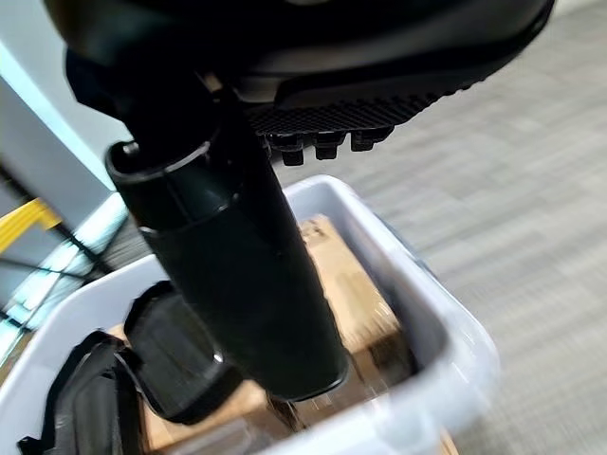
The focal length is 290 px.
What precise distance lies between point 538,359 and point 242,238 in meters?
0.741

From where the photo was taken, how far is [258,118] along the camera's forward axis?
0.065 m

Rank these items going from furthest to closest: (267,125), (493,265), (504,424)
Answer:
1. (493,265)
2. (504,424)
3. (267,125)

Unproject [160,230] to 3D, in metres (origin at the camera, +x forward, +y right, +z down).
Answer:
(0.056, -0.028, -0.001)

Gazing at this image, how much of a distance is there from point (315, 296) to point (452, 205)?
3.638 feet

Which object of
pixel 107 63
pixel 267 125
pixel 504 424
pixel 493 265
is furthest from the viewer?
pixel 493 265

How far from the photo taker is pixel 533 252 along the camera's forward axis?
755 mm

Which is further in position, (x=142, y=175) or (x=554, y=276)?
(x=554, y=276)

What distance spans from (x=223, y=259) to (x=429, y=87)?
0.171 ft

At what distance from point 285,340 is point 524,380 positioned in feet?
2.272

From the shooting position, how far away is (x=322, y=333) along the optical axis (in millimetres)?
82

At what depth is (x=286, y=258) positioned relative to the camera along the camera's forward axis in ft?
0.223

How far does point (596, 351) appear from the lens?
53.0 cm

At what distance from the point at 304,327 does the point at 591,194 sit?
1.120 metres

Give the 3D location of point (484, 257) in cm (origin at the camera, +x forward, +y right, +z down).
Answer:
(80.9, 51.6, 6.0)

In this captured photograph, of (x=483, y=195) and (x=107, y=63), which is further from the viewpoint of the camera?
(x=483, y=195)

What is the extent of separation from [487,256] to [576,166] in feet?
1.550

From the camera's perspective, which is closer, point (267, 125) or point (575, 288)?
point (267, 125)

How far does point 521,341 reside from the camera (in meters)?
0.604

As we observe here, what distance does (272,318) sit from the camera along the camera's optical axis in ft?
0.234

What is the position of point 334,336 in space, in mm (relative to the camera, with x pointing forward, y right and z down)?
(88, 10, 31)

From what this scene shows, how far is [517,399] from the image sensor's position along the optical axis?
21.00 inches

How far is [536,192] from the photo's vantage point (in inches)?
35.64
